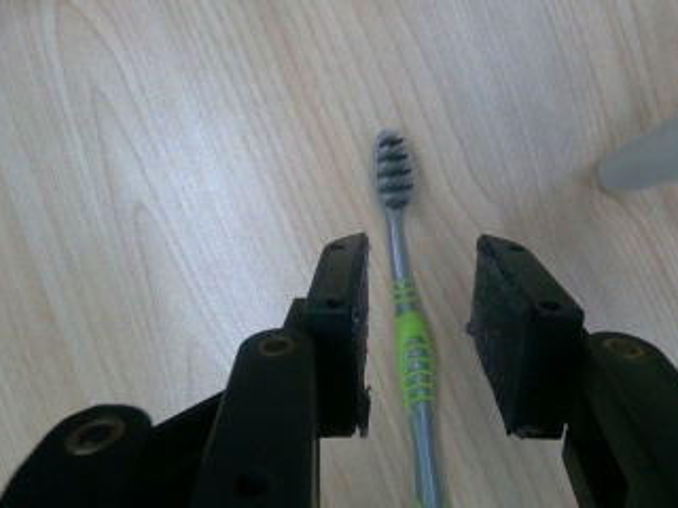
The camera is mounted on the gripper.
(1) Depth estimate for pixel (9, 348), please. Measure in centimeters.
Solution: Roughly 19.2 cm
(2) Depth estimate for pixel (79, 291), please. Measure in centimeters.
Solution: Roughly 19.0 cm
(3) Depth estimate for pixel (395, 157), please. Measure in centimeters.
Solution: Roughly 17.0 cm
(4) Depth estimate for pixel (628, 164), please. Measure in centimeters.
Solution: Roughly 14.7 cm
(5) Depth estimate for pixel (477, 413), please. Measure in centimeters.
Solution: Roughly 17.6 cm
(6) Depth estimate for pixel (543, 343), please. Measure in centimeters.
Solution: Roughly 7.2 cm
